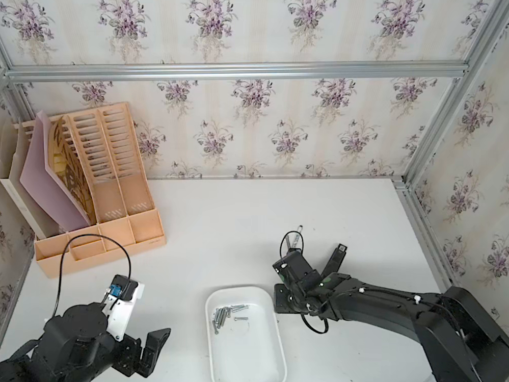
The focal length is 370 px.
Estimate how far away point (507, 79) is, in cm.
85.9
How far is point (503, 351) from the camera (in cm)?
47.1
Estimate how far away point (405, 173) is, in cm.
126.2
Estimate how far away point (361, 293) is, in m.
0.61
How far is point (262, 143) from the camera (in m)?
1.17
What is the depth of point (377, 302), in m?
0.57
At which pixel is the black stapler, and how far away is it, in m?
(340, 252), 1.012 m
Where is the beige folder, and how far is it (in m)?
(15, 138), 0.886 m
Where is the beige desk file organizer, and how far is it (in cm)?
(99, 151), 111.2 cm
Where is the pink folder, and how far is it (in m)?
(33, 173), 0.839 m
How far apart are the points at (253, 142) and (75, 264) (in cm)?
63.2
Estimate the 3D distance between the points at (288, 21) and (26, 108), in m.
0.73
